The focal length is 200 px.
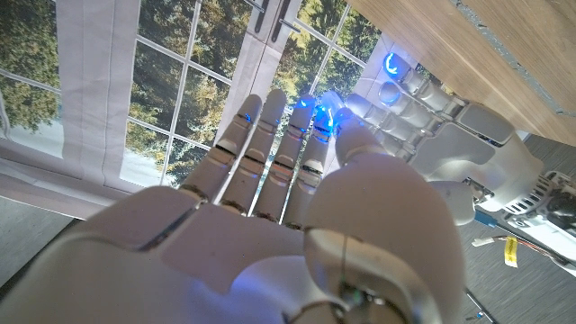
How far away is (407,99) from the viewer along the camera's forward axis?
203 millimetres

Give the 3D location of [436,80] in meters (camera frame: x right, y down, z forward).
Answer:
(0.457, -0.257, 0.633)

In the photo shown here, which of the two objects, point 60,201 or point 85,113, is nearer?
point 85,113

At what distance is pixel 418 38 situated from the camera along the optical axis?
46.7 centimetres

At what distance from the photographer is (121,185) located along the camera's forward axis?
2.113ft

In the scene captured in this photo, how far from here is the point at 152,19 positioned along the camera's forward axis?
1.542 feet

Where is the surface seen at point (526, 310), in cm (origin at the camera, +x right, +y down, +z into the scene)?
(153.7, 85.7, 131.7)

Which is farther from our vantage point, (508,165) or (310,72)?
(310,72)

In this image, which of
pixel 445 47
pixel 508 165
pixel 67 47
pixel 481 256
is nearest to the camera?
pixel 508 165

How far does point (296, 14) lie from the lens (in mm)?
500

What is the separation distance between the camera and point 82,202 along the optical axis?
0.637 m

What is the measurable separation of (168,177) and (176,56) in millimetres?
338

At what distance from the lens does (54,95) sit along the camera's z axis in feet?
1.696

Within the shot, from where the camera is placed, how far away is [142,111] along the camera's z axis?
1.819ft

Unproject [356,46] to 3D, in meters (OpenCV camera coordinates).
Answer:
(0.179, -0.310, 0.551)

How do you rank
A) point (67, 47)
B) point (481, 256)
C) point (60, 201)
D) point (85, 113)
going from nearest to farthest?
1. point (67, 47)
2. point (85, 113)
3. point (60, 201)
4. point (481, 256)

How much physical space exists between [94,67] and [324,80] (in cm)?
58.7

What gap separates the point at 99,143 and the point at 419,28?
34.13 inches

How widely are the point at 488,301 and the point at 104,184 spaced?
2.286 metres

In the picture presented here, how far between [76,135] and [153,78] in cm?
27.9

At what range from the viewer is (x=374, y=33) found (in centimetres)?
54.5

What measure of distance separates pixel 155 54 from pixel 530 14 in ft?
2.277

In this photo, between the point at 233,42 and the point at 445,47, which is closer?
the point at 445,47
